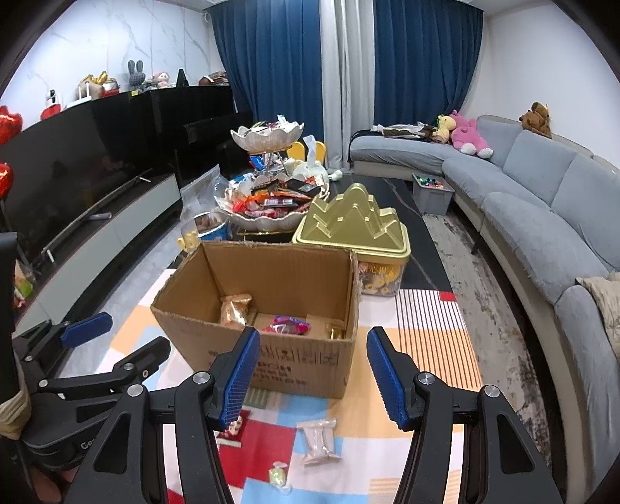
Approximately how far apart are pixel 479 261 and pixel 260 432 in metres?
1.36

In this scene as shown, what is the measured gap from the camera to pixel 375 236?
0.38 meters

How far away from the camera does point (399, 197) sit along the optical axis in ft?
2.67

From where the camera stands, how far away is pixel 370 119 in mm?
2157

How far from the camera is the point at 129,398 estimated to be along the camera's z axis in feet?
0.19

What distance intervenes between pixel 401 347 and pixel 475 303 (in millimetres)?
804

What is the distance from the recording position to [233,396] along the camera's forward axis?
0.253 ft

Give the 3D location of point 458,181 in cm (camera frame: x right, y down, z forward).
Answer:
(93.4, -55.0, 126.5)

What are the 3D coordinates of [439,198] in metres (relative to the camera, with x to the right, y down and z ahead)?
(0.878, -0.479, 1.458)

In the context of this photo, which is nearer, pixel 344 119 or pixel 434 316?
pixel 434 316

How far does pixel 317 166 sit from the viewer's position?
810 millimetres

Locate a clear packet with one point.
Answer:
[318,442]

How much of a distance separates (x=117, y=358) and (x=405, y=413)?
0.50 m

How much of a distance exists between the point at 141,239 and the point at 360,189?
146.0 cm

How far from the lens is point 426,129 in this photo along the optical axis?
5.755ft

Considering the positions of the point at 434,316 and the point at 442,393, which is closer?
the point at 442,393

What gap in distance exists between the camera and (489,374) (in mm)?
626

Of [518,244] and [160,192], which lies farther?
[160,192]
